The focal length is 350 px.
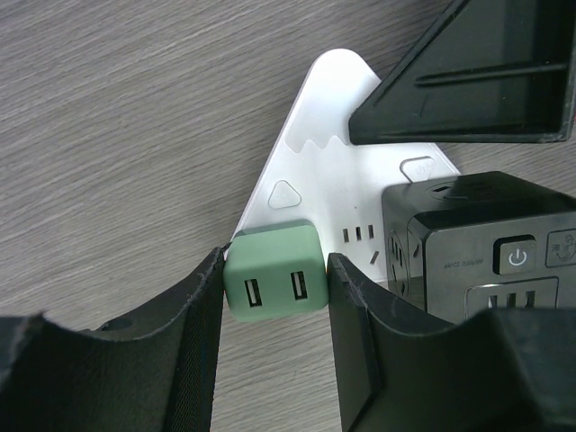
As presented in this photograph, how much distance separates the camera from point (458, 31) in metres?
0.129

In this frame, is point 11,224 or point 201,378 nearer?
point 201,378

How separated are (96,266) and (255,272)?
13.8 cm

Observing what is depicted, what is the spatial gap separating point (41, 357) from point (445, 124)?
0.149 meters

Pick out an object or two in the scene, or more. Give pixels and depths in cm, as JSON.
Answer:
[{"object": "black cube adapter", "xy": [477, 243], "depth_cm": 11.8}, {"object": "green plug", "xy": [273, 280], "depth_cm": 13.5}, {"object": "white triangular socket", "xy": [315, 171], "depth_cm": 16.9}]

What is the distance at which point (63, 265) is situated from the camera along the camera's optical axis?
0.221m

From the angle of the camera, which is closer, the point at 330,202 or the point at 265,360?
the point at 330,202

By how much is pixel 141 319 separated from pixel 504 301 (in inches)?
4.68

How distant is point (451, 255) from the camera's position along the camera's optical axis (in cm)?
12.0

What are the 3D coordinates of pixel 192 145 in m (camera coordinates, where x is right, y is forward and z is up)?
(-0.058, 0.212, 0.044)

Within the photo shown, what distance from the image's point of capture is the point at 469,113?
0.138 meters

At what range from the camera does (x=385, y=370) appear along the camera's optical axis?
0.229 feet

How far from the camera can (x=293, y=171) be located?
0.169m

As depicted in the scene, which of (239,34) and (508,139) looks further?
(239,34)

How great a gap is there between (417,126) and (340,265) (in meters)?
0.069

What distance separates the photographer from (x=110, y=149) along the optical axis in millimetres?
214

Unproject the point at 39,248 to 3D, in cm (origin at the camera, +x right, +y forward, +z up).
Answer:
(-15.8, 22.1, -1.9)

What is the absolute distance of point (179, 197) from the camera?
0.214 metres
